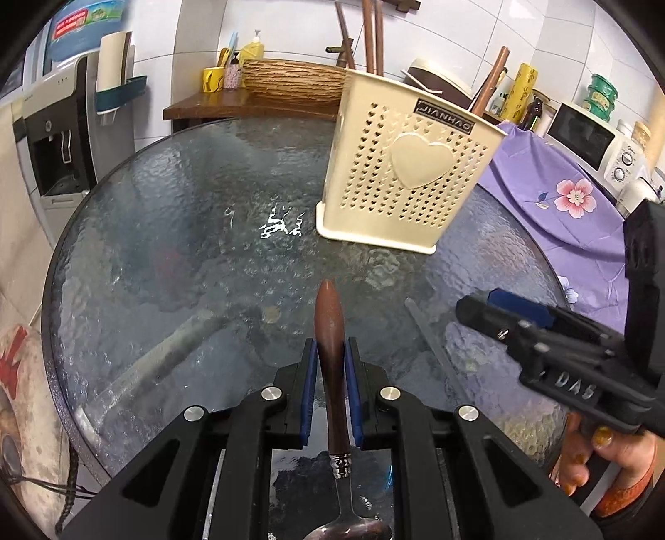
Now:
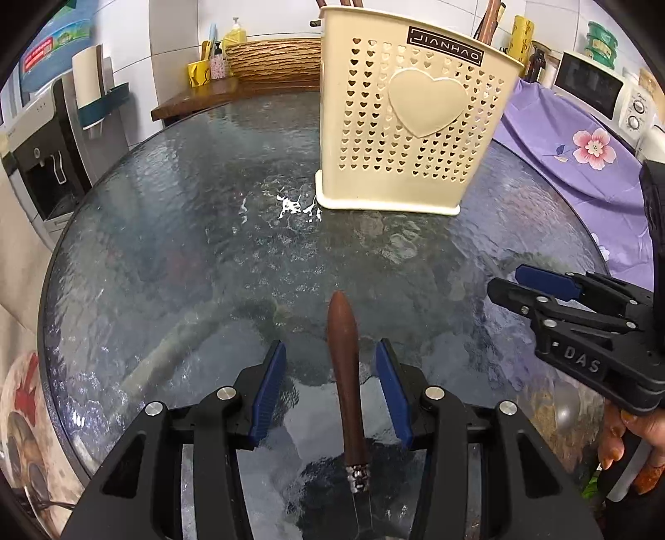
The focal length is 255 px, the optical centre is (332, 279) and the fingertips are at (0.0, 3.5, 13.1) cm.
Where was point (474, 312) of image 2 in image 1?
[437, 335]
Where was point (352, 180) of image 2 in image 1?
[349, 216]
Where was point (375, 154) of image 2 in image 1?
[371, 198]
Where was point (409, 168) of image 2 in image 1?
[397, 212]
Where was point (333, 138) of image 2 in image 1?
[340, 182]
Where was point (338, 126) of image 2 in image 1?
[346, 172]
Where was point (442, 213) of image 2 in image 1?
[419, 251]
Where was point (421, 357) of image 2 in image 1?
[390, 365]
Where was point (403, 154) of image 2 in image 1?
[394, 200]
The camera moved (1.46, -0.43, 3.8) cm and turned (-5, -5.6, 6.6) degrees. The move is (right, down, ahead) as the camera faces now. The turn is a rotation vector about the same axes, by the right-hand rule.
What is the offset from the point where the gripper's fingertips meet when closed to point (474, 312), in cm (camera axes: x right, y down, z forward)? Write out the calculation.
In image 1: (437, 335)
Lens distortion: large, but it has little effect on this depth
Without the rotation = (437, 335) rotated by (5, 5.6, -6.6) degrees = (471, 300)
Shift in y = 300 - 312 = -12 px
Pixels from centre = 300 - 279 = 21 px
Depth = (focal length * move down - pixels from centre * move ahead) / shift = (255 * (-0.43) - 21 * 3.8) / (-12) = (-109.65 - 79.8) / (-12) = -189.45 / (-12) = 15.8 cm
Right of the camera ~ 10.0 cm
Down from the camera ~ 2.3 cm
From the fingertips = (right, down, depth) - fingertips = (10.0, 2.3, 15.8) - (0.0, 3.5, 13.1) = (10.0, -1.2, 2.7) cm
Between the fingers? no
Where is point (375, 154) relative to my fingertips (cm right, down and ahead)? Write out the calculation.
In image 1: (371, 198)
Lens distortion: too large to triangulate
Estimated depth ~ 16.7 cm
Right of the camera ~ 3.1 cm
Down from the camera ~ -9.0 cm
From the fingertips = (right, down, depth) - fingertips = (3.1, -9.0, 16.7) - (0.0, 3.5, 13.1) = (3.1, -12.5, 3.6) cm
Between the fingers? no
